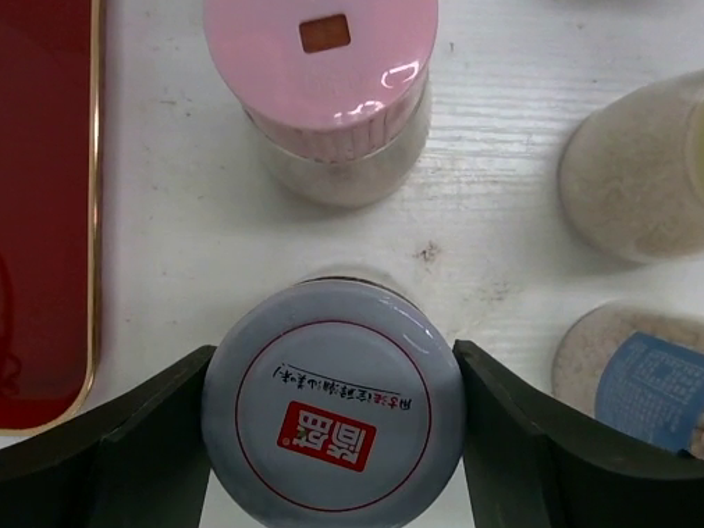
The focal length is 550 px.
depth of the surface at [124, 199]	217 mm
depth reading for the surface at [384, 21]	107 mm
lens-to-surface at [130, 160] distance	217 mm
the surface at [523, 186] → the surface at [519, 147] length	15 mm
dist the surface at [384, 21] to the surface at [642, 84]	151 mm
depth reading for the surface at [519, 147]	214 mm
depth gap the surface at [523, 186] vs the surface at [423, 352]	97 mm
